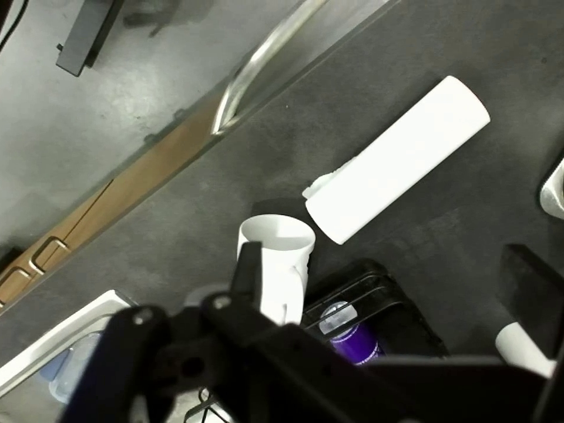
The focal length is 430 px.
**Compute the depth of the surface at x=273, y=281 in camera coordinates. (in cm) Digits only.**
46.6

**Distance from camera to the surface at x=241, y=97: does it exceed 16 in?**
yep

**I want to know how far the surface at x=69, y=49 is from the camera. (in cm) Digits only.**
125.7

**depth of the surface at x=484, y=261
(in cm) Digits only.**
59.1

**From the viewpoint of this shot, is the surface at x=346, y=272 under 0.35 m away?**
nope

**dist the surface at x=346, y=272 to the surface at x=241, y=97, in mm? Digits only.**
273

